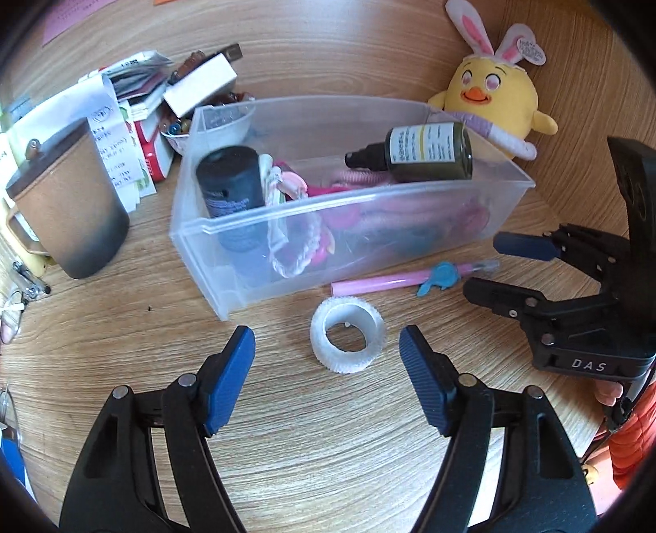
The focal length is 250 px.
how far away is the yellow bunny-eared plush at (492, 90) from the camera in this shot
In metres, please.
0.217 meters
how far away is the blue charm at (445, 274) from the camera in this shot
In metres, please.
0.167 meters
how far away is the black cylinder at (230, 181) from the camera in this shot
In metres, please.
0.082 meters
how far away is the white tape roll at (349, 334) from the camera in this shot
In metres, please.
0.147 meters
